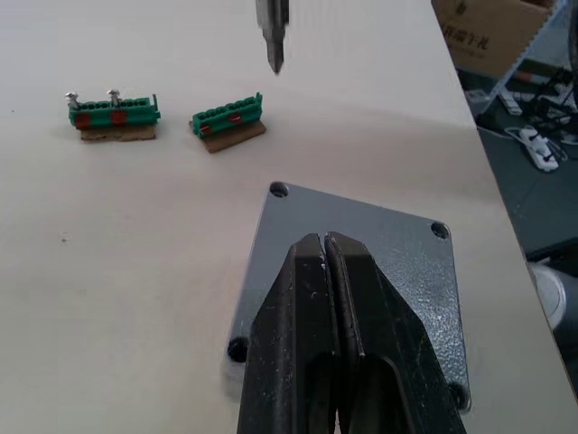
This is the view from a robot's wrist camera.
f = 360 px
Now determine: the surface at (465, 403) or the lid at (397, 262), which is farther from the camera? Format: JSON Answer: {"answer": "lid at (397, 262)"}
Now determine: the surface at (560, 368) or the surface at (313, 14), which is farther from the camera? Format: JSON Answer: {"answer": "surface at (313, 14)"}
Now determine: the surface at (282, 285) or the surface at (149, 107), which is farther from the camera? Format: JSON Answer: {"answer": "surface at (149, 107)"}
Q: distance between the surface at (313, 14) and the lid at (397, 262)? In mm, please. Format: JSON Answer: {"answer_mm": 301}
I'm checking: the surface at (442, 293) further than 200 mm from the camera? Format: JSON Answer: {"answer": false}
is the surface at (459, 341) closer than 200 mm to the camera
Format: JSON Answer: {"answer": true}
